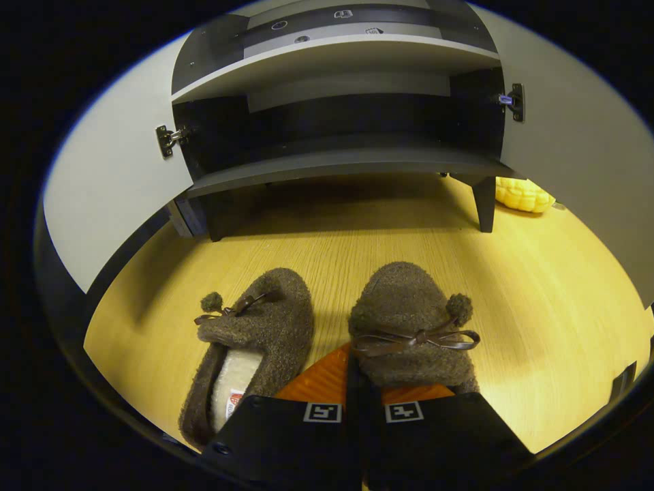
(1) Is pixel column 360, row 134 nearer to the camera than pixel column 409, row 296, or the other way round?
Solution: Pixel column 409, row 296
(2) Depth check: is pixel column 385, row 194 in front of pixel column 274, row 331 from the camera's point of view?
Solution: No
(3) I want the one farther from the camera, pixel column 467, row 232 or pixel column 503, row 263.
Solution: Pixel column 467, row 232
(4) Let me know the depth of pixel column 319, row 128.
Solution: 17.4 in
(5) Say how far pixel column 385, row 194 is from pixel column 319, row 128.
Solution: 9.3 in
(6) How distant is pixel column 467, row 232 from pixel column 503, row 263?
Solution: 3.3 in
